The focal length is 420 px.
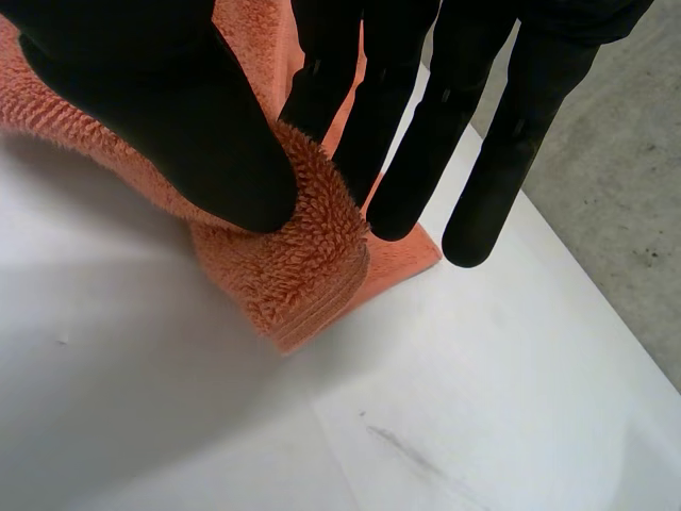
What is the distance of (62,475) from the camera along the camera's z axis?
10.7 centimetres

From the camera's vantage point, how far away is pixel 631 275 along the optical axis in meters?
0.545

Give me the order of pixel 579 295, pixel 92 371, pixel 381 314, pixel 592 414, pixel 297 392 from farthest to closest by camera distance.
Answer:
pixel 579 295 > pixel 592 414 > pixel 381 314 > pixel 297 392 > pixel 92 371

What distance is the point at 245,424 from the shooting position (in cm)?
14.3

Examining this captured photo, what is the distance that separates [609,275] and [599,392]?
0.893ft

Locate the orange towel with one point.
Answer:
(303, 267)

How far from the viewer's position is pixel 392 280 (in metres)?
0.246

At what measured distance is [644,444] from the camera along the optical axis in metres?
0.343

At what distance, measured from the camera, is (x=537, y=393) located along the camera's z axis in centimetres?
28.0

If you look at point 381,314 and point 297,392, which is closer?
point 297,392

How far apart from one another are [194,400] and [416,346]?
4.92 inches

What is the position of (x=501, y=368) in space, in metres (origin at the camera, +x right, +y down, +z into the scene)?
(0.105, 0.075, 0.267)

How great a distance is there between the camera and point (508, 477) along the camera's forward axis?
0.210 m

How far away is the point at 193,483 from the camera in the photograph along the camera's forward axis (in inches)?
4.82

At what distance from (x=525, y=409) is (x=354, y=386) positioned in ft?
0.455

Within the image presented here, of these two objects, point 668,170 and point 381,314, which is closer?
point 381,314

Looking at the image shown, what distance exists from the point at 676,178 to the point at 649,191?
0.029 m

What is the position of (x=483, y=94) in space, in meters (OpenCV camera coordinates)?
(0.231, -0.248, 0.657)

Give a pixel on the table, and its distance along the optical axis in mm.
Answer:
(161, 416), 128 mm
